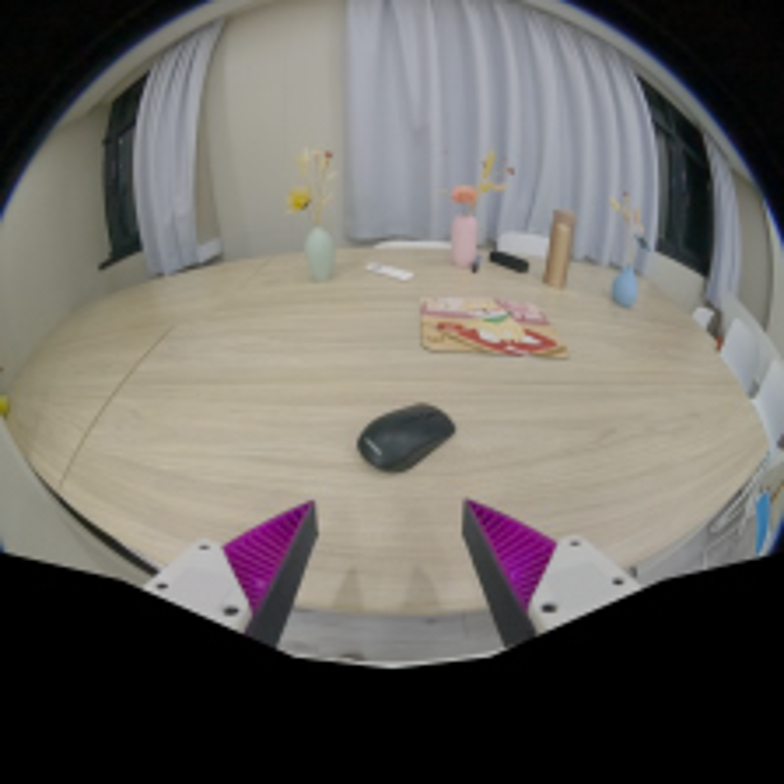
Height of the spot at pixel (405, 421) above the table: 2.8 centimetres.
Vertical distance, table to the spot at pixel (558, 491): 0.0 centimetres.
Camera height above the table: 25.8 centimetres.
